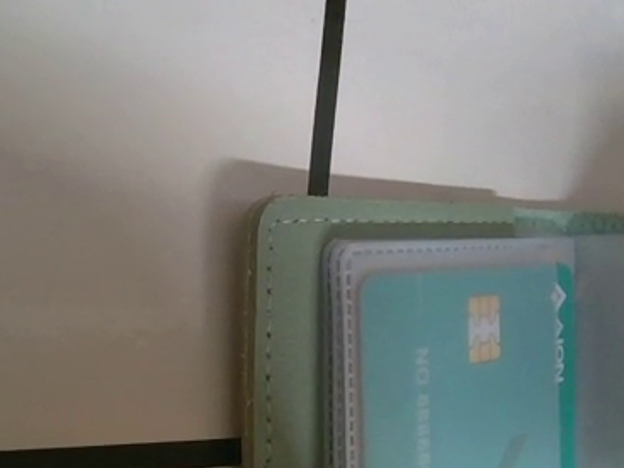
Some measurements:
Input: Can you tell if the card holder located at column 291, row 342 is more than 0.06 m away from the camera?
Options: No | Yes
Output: Yes
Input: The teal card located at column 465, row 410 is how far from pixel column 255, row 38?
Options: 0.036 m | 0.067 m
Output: 0.067 m
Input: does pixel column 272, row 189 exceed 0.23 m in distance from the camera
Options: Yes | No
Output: No
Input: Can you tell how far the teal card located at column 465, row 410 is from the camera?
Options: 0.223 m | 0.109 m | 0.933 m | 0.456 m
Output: 0.109 m
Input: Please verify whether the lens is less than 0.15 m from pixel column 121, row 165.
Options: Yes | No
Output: Yes
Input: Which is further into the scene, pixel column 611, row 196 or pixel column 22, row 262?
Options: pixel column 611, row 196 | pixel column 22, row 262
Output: pixel column 611, row 196
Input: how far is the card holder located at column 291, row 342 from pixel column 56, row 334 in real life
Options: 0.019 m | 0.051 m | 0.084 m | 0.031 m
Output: 0.031 m
